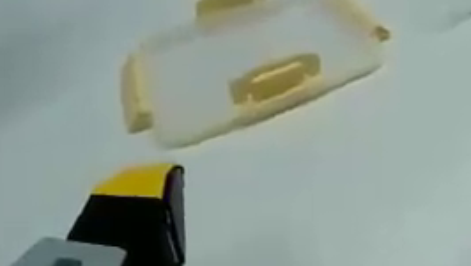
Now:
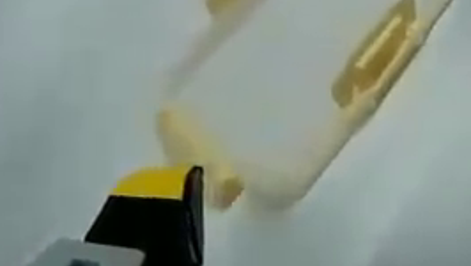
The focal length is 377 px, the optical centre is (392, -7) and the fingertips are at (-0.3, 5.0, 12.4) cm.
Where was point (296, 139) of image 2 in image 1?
[201, 113]
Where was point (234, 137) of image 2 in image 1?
[164, 95]
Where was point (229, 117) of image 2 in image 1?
[170, 82]
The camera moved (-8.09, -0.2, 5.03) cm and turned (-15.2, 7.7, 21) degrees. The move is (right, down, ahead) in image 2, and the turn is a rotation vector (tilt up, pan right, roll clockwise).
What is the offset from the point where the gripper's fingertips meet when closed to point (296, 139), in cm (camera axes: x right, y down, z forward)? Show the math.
Same point in image 1: (201, 113)
Lens distortion: too large to triangulate
Depth ≈ 16.5 cm
Right of the camera ≈ -4.5 cm
Down from the camera ≈ 6.9 cm
From the fingertips = (right, down, depth) − fingertips = (-4.5, 6.9, 16.5) − (-0.3, 5.0, 12.4) = (-4.2, 1.9, 4.1) cm
Between the fingers? no
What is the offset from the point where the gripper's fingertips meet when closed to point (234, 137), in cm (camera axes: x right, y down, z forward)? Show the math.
Same point in image 1: (164, 95)
Lens distortion: too large to triangulate
Depth ≈ 16.7 cm
Right of the camera ≈ -7.9 cm
Down from the camera ≈ 7.2 cm
From the fingertips = (right, down, depth) − fingertips = (-7.9, 7.2, 16.7) − (-0.3, 5.0, 12.4) = (-7.6, 2.2, 4.3) cm
Between the fingers? no
